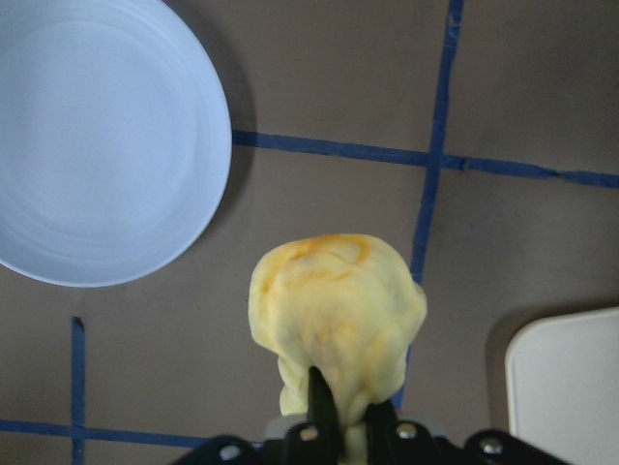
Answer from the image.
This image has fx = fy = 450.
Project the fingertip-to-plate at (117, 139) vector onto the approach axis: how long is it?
That'd be 15.8 cm.
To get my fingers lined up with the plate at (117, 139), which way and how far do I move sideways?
Best guess: 14.4 cm left.
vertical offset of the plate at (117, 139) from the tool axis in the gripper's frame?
10.4 cm up relative to the gripper axis.
